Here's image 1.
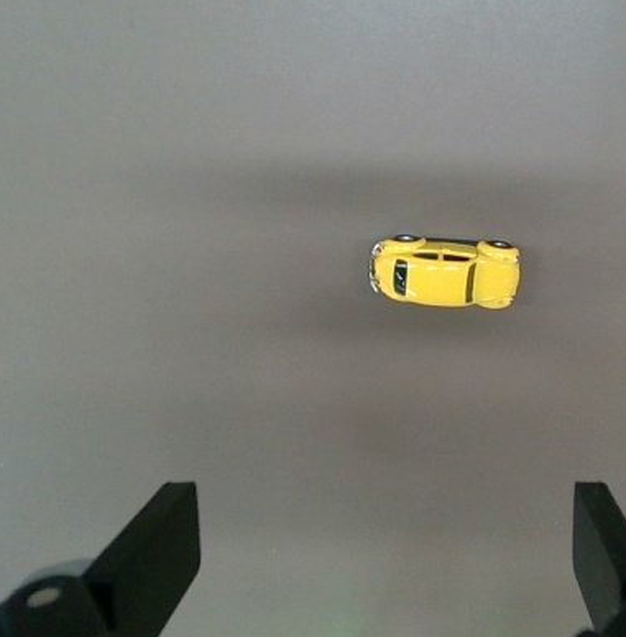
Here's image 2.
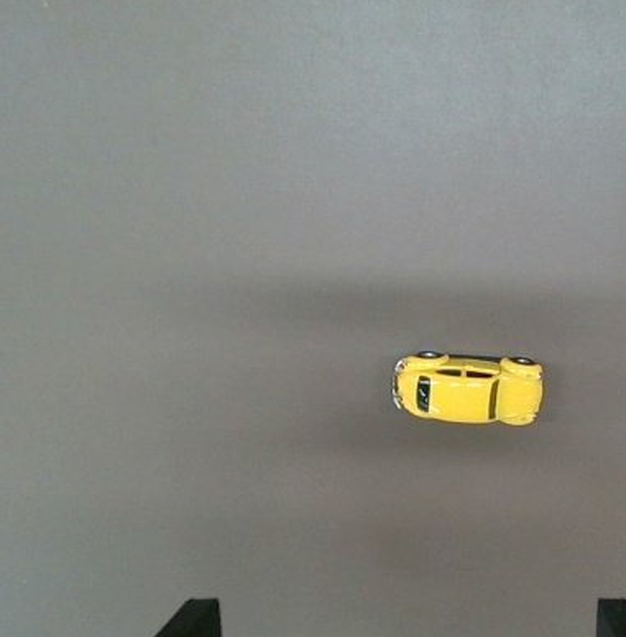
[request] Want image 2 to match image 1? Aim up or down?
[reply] Down
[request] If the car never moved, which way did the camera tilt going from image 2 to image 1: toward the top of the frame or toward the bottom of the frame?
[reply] Toward the bottom of the frame
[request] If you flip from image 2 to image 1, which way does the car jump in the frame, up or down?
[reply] Up
